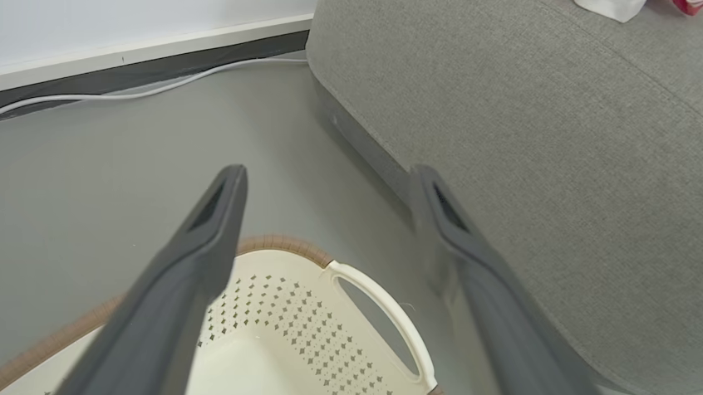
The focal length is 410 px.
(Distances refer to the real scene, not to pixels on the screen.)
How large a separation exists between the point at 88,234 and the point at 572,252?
0.434 metres

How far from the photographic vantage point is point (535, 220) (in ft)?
1.151

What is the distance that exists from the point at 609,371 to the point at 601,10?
0.289 meters

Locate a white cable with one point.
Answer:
(131, 96)

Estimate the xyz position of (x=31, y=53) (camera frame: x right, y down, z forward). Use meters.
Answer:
(-0.350, -0.156, 0.393)

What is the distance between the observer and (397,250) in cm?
49.2

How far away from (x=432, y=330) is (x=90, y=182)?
1.298 feet

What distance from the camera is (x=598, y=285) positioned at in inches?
13.17

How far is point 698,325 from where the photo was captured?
299mm

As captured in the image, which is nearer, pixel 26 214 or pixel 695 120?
pixel 695 120

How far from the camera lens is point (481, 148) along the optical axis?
0.361m

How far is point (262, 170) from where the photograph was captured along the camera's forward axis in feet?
1.628

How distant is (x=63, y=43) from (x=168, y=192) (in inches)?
8.19

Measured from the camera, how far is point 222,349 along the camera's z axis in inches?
14.36

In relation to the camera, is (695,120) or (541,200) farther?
(541,200)

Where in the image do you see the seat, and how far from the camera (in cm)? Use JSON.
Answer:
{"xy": [613, 162], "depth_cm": 29.9}

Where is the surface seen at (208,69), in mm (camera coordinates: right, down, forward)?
(-207, -186, 558)

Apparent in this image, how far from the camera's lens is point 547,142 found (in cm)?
32.3

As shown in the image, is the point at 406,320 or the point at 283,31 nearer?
the point at 406,320
